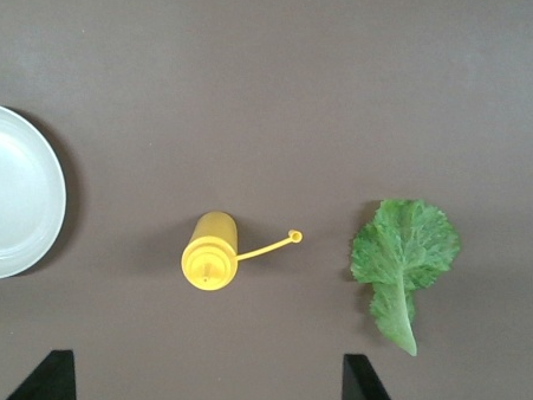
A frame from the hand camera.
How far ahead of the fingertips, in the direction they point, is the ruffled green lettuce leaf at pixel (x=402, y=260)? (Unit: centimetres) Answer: ~33.5cm
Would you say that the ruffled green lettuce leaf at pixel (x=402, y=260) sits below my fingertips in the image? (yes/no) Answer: no
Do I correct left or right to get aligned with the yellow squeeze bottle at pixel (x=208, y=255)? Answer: left
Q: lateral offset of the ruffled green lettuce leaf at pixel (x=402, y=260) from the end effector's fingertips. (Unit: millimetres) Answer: 190mm to the right
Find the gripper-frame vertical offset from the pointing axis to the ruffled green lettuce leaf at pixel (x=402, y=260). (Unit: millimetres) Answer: 49mm down
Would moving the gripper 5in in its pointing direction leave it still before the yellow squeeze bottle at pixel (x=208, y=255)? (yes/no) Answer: yes
